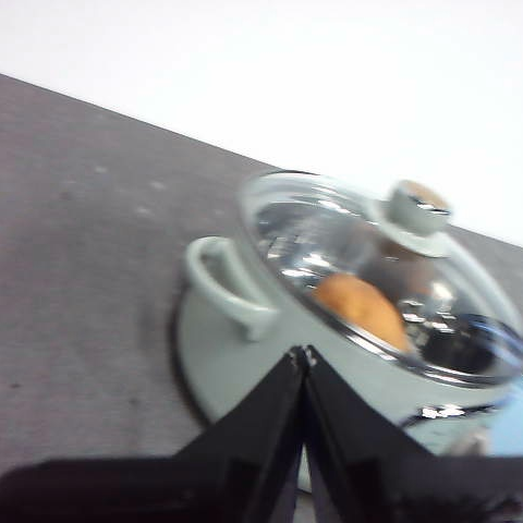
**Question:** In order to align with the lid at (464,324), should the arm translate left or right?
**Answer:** right

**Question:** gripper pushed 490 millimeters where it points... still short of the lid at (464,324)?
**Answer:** no

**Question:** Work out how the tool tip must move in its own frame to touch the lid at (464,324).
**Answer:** 139 millimeters to the right / 126 millimeters down / 264 millimeters forward

